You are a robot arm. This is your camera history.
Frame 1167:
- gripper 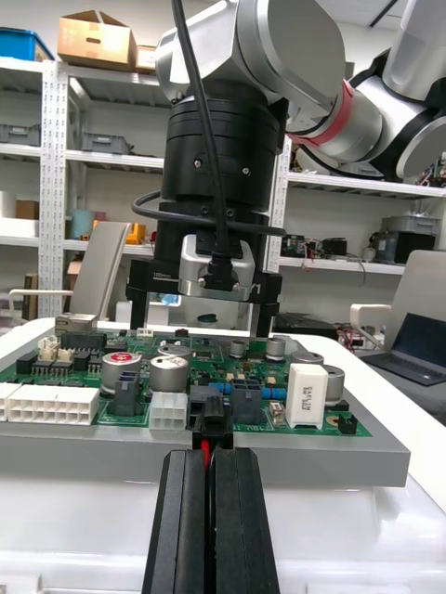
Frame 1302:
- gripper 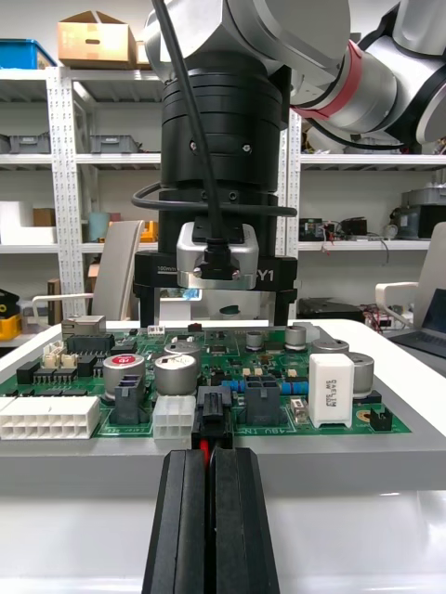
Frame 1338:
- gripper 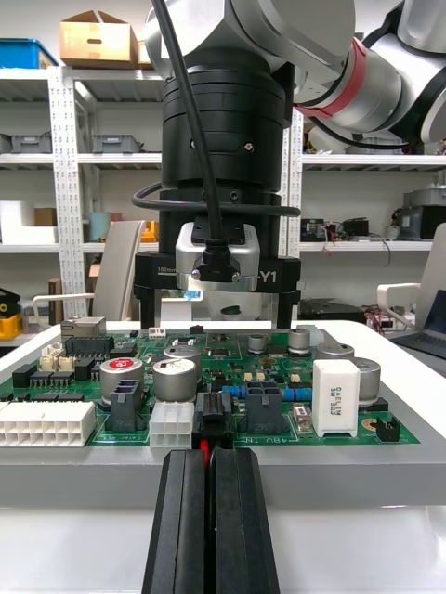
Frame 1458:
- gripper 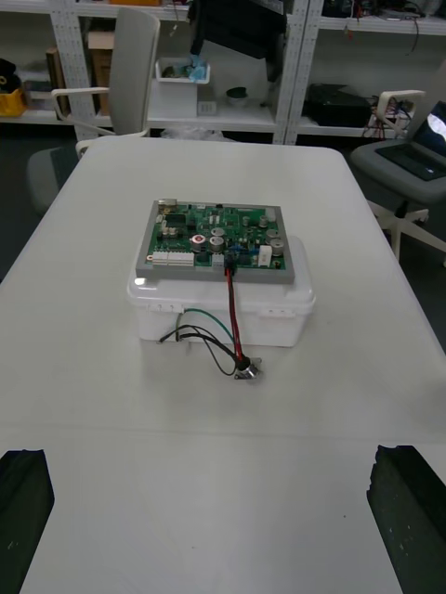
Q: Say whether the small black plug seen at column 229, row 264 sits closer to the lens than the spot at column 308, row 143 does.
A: Yes.
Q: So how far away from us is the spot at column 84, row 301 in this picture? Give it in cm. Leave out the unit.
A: 60
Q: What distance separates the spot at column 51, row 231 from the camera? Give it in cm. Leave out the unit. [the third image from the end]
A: 237
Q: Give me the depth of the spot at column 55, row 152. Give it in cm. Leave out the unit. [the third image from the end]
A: 222
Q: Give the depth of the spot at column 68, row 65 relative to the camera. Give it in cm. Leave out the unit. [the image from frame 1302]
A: 209
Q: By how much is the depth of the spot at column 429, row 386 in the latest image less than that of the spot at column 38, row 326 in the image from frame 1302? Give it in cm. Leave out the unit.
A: 202
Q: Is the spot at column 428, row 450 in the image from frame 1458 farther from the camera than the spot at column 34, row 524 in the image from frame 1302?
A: Yes.
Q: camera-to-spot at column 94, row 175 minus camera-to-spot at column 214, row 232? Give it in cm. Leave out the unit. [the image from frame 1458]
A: 44
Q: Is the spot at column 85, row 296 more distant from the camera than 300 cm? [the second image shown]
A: No.
